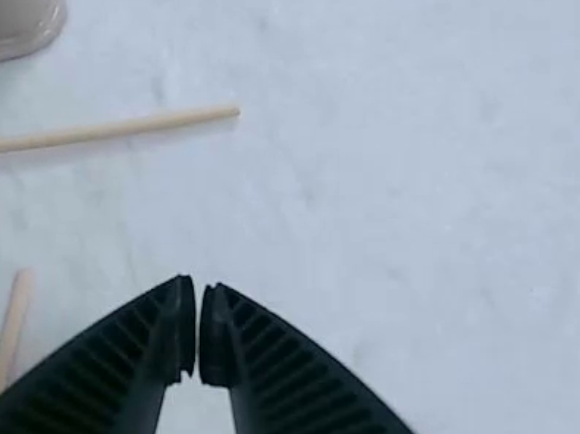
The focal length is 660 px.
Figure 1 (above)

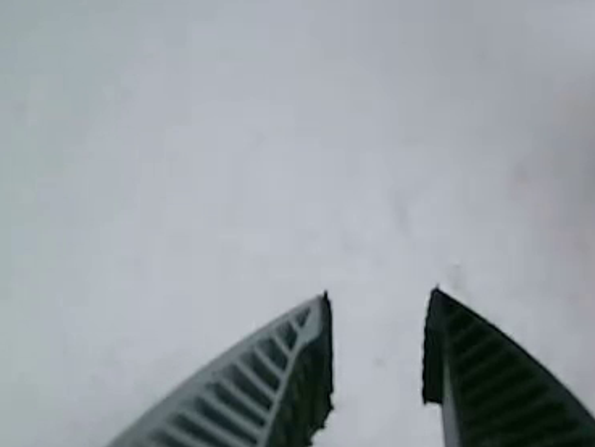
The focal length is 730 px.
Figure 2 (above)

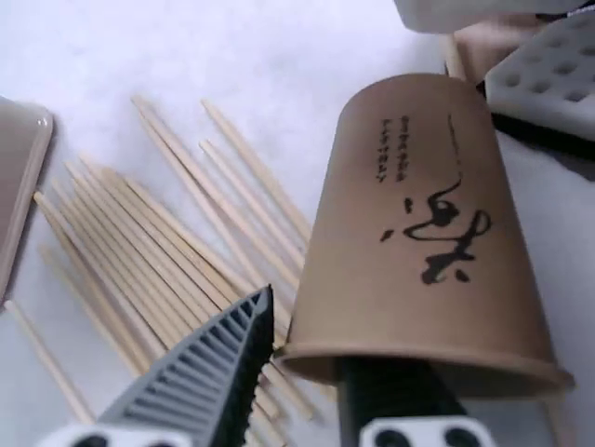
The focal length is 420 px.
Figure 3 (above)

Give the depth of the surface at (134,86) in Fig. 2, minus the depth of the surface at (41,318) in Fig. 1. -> 15.5 centimetres
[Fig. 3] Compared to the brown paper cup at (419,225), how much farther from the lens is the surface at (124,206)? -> 16.0 centimetres
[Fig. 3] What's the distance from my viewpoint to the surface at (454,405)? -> 8.5 centimetres
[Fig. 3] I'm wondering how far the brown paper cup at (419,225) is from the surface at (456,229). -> 0.8 centimetres
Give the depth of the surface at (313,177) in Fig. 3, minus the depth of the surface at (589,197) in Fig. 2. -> -3.9 centimetres
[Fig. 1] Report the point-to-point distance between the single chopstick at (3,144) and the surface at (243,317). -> 14.5 centimetres
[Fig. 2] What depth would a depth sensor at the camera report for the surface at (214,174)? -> 30.4 centimetres
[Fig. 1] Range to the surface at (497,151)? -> 22.2 centimetres
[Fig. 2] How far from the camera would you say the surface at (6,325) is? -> 29.2 centimetres
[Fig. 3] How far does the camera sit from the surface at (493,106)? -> 15.7 centimetres
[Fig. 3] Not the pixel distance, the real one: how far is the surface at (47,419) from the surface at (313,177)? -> 25.3 centimetres
